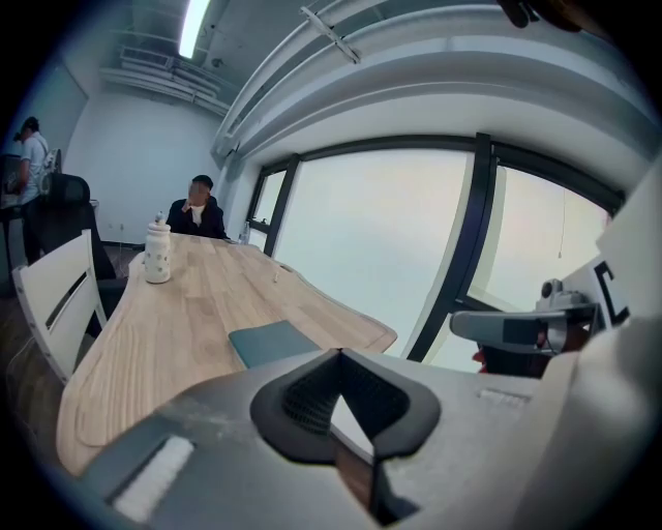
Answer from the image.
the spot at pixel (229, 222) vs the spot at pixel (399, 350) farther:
the spot at pixel (229, 222)
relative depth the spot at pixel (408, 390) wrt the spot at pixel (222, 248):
-808 millimetres
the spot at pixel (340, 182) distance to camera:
1124 millimetres
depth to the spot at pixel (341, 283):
1063 millimetres
